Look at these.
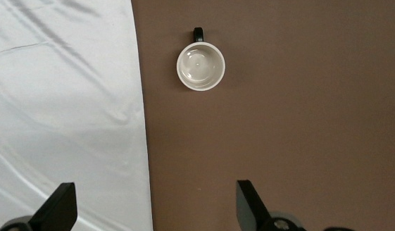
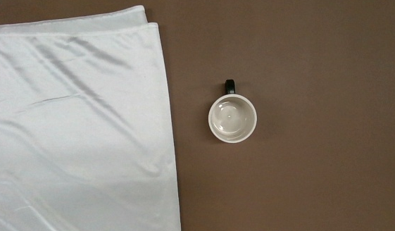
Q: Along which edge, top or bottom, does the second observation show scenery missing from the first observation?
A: top
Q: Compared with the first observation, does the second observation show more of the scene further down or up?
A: up
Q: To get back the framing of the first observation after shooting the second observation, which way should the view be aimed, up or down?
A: down
